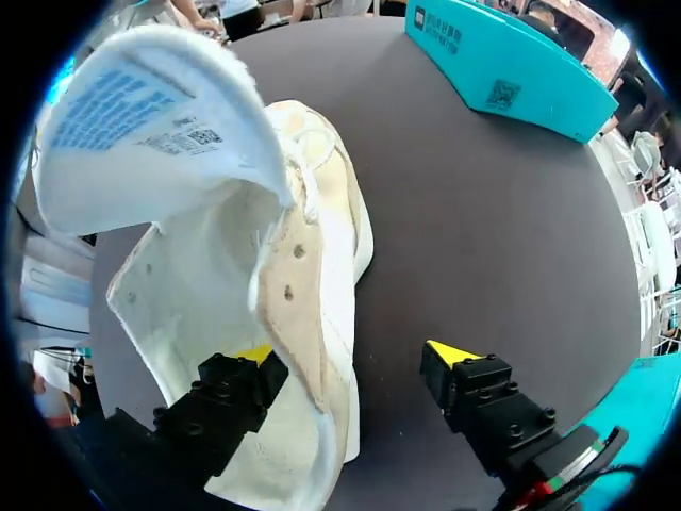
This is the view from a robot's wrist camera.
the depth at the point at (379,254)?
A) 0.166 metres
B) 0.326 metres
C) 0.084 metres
A)
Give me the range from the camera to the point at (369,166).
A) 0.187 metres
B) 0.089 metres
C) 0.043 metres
A)
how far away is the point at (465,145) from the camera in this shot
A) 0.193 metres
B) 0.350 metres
A)
